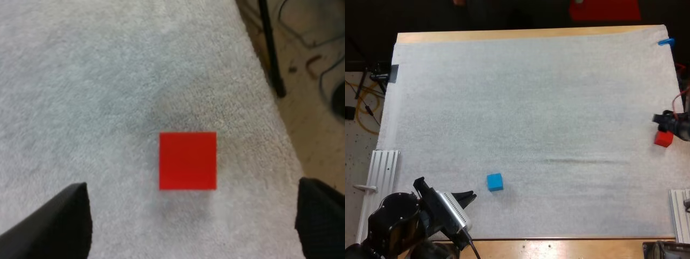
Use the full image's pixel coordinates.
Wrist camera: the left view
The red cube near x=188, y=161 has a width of 1.5 inches.
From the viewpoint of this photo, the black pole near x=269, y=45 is 36.5 inches away.
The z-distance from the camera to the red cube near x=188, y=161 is 8.8 inches.
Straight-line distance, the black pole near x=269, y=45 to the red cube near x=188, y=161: 31.3 inches.
